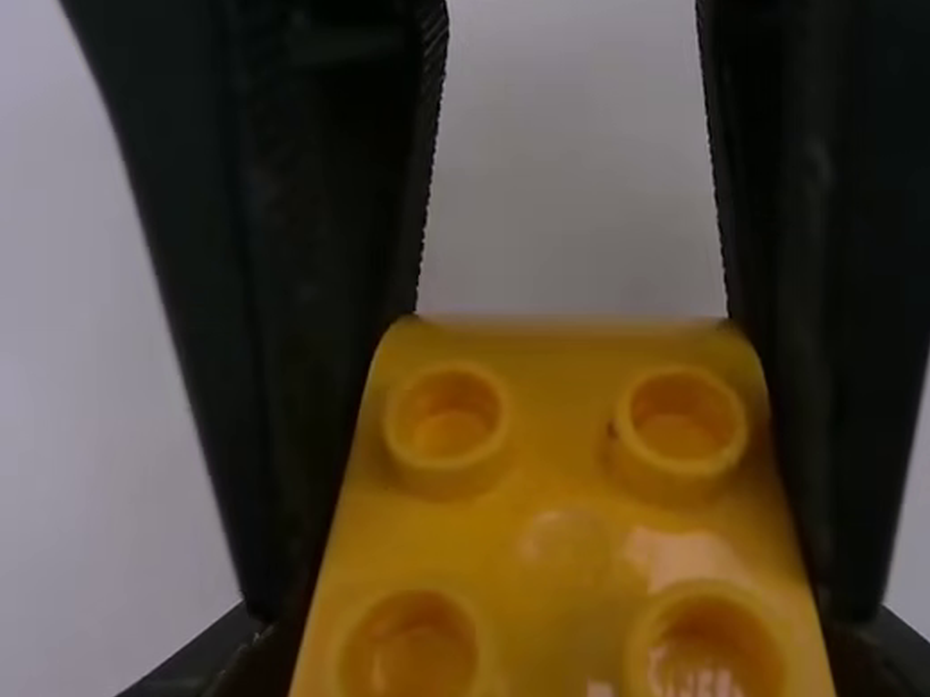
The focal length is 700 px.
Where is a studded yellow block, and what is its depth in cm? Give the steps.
Location: (562, 574)
Edges: (329, 540), (794, 540)
Size in the image = 794 - 329 = 465 px
Real size ≈ 3.9 cm
Distance from the camera = focal length · real size / size in the image = 700 · 3.9 / 465 = 5.9 cm
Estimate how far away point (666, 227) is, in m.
0.156
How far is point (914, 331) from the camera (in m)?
0.046
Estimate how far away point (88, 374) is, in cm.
12.8
